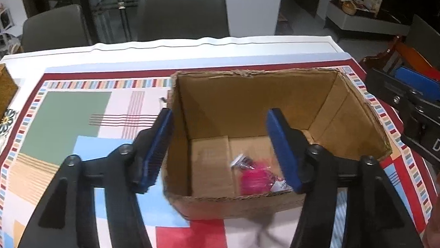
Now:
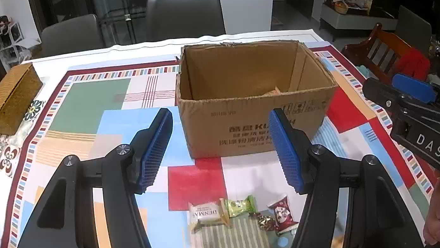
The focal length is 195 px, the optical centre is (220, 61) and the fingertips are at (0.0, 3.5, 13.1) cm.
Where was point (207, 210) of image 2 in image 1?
out of view
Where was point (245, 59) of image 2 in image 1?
[260, 90]
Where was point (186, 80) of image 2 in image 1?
[179, 117]
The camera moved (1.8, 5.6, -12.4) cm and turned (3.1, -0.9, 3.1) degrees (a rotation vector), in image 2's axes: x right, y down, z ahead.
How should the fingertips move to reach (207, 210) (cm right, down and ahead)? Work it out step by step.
Match in image 1: out of view, so can't triangulate
Depth by eye ≈ 21.6 cm
Right of the camera ≈ -1.9 cm
Down from the camera ≈ 20.9 cm
Offset = (right, down, depth) - fingertips = (-1.9, 20.9, 21.6) - (0.0, 3.5, 13.1) = (-1.9, 17.4, 8.5) cm
Would the fingertips close on that exact spot? no
